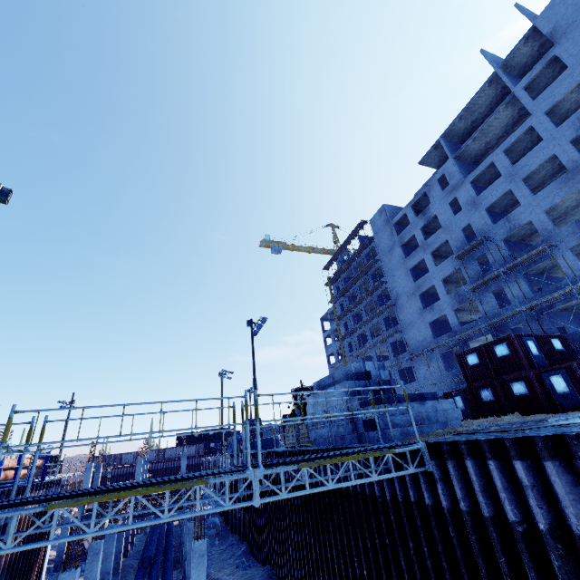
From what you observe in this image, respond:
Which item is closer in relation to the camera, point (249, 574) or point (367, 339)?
point (249, 574)

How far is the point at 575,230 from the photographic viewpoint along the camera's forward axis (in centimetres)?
2344

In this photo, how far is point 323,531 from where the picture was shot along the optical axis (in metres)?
11.1

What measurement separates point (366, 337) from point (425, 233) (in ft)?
69.2

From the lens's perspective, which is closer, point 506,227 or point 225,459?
point 506,227

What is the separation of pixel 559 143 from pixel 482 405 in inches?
907

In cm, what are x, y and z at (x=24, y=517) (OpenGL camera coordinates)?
(-1215, -1037, -1324)

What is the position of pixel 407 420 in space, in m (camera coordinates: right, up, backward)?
(4.00, -4.46, -9.88)

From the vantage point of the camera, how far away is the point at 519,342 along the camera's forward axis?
65.3ft

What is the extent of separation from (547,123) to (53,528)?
126ft

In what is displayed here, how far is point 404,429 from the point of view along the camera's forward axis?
31.8ft

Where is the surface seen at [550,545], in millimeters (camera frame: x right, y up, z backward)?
(3980, -3897, -4430)

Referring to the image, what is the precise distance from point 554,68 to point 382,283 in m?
28.3

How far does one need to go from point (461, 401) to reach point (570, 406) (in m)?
7.23

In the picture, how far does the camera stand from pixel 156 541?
24.0 meters

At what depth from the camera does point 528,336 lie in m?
20.5

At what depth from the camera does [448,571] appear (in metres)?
6.02

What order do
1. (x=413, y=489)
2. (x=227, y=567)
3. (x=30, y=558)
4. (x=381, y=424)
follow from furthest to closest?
(x=227, y=567)
(x=30, y=558)
(x=381, y=424)
(x=413, y=489)

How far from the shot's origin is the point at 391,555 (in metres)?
7.58

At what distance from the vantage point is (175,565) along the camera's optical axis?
2550cm

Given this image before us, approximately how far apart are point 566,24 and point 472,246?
771 inches

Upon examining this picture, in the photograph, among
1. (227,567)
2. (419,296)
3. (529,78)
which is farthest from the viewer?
(419,296)

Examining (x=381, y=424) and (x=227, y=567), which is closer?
(x=381, y=424)
